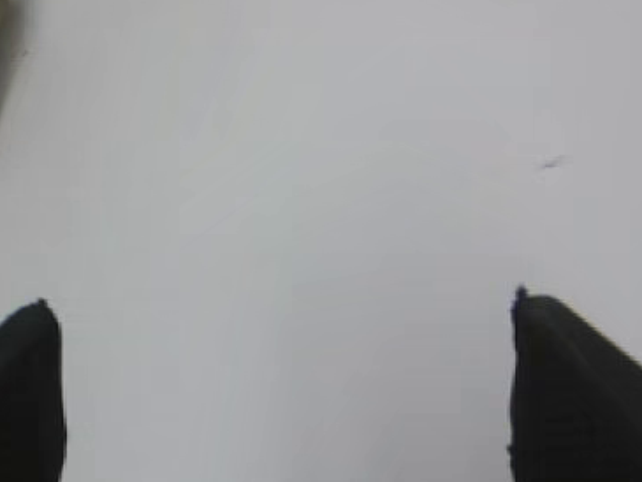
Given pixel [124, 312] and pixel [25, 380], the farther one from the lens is pixel [124, 312].
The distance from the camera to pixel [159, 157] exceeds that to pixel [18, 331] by two hundred seventy-eight millimetres.
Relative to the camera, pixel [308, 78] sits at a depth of four hundred one millimetres.
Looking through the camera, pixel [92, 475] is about three hundred seventeen millimetres away.
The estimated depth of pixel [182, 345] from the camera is three hundred thirty-nine millimetres.
